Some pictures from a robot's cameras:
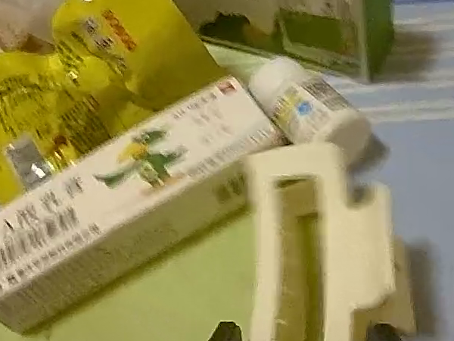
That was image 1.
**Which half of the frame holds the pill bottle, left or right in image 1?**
Right

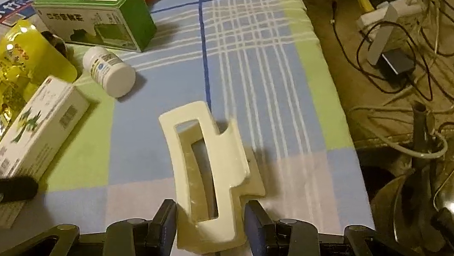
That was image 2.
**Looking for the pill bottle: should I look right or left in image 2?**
Left

